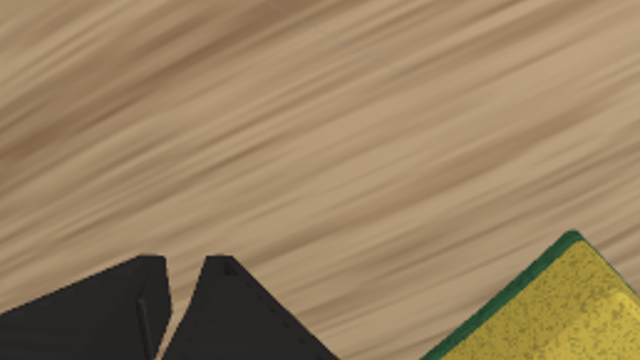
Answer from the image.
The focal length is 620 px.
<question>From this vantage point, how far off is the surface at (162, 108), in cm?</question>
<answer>15.2 cm.</answer>
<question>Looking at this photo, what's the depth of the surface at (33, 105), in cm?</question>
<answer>15.3 cm.</answer>
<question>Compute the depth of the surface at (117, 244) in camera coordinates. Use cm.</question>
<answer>16.8 cm.</answer>
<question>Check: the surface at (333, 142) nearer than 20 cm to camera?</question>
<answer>Yes.</answer>
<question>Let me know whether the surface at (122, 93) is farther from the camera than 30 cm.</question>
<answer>No.</answer>
